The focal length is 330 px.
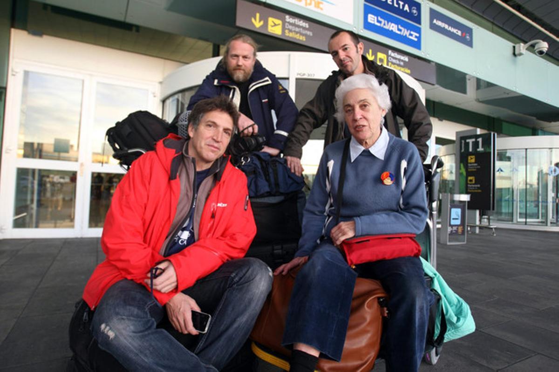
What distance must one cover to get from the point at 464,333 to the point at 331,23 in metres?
5.17

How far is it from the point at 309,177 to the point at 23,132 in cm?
540

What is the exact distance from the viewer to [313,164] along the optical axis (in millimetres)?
6508

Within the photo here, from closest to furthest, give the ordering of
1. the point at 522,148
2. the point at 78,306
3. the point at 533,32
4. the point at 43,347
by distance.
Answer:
the point at 78,306
the point at 43,347
the point at 533,32
the point at 522,148

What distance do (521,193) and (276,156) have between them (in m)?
14.3

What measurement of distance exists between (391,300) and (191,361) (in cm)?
88

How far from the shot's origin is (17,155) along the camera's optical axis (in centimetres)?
593

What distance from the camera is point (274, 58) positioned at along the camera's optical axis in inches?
222

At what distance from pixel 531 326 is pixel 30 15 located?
835 centimetres

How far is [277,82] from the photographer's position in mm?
2600

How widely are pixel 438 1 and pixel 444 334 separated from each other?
896cm

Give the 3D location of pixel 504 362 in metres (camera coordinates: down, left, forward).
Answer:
(1.11, -1.42, 2.07)

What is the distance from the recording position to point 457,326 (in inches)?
65.1

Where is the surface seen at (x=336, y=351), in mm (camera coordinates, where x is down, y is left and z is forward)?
(634, -217, 1258)

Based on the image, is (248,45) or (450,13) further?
(450,13)

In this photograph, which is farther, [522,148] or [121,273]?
[522,148]

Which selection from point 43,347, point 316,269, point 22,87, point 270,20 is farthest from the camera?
point 22,87

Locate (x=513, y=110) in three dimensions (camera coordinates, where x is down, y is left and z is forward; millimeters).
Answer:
(-2576, -7965, 11172)

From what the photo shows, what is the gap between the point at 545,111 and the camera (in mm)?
10992

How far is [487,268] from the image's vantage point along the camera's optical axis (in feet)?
16.3

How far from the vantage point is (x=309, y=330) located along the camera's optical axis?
4.19 ft

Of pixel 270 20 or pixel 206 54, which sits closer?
pixel 270 20

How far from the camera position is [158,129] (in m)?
2.16
